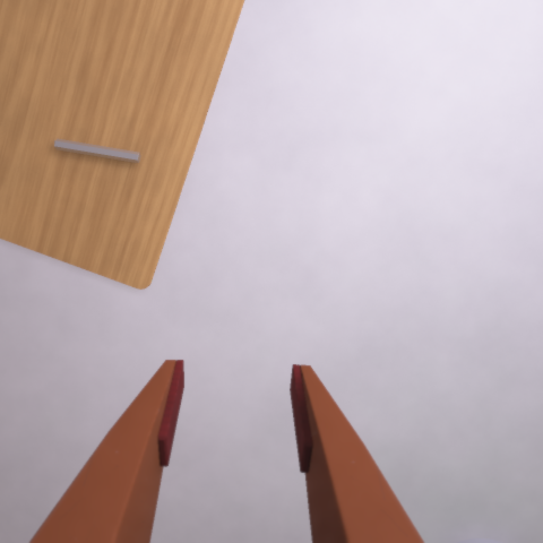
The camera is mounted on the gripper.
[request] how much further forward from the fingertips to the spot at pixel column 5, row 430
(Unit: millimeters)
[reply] 163 mm
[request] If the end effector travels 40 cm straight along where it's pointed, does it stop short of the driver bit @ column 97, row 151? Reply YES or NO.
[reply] NO
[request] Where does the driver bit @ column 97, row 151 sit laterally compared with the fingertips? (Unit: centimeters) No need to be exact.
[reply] Left: 11 cm
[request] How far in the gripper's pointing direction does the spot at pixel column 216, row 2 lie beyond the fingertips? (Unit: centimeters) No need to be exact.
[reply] 25 cm
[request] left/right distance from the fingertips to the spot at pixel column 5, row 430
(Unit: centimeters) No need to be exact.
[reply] Left: 21 cm
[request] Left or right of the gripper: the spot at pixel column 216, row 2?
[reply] Left
